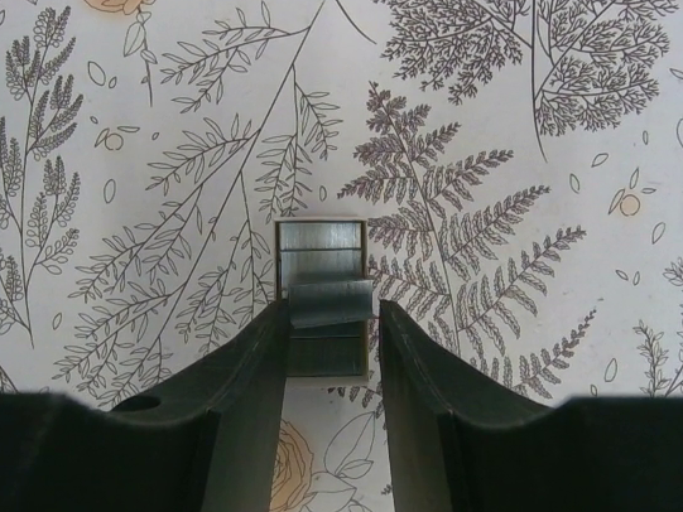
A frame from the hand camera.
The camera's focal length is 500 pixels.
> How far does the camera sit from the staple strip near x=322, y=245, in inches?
6.5 inches
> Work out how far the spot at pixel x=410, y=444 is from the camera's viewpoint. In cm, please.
8.7 centimetres
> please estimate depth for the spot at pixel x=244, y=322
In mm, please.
168 millimetres
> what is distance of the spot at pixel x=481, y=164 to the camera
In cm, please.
17.1 centimetres
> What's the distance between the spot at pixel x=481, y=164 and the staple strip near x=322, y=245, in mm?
62 millimetres
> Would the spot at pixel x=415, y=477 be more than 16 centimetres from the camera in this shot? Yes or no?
no
